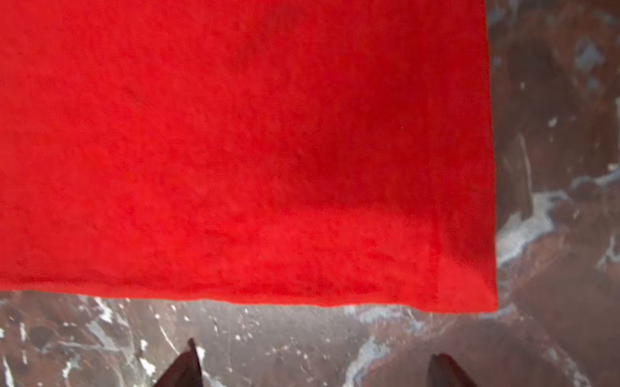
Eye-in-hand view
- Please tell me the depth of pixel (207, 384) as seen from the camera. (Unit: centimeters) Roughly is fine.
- About 17 centimeters from the camera.
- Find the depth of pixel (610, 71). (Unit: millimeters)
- It's about 105 millimeters away.
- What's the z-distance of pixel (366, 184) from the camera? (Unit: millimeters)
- That's 128 millimeters.
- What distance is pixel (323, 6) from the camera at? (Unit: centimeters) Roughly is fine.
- Somewhere near 11 centimeters.
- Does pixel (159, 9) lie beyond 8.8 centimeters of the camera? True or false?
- true
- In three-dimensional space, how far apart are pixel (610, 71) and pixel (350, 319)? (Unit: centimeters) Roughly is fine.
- My estimate is 12 centimeters.
